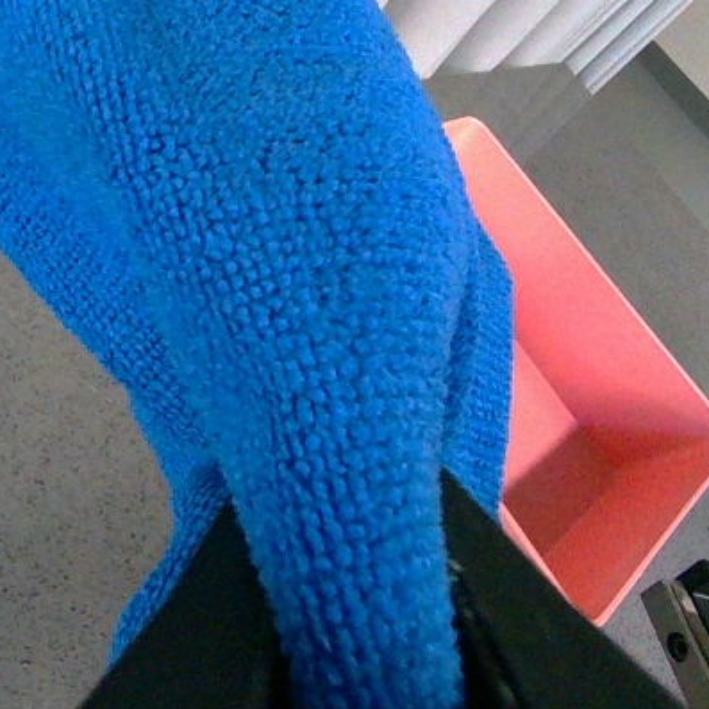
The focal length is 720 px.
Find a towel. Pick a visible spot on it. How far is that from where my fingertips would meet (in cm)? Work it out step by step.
Where the fingertips would meet: pixel (325, 446), depth ≈ 10.2 cm
Towel: pixel (183, 120), depth ≈ 9.1 cm
Forward = object depth − fingertip depth = 9.1 − 10.2 = -1.1 cm
Right of the fingertips ≈ -1.9 cm
Down from the fingertips ≈ -4.4 cm
Total distance = √(forward² + right² + down²) = √((-1.1)² + (-1.9)² + (-4.4)²) = 4.9 cm
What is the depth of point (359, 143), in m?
0.087
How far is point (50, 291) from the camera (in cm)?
11.9
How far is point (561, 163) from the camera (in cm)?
82.3
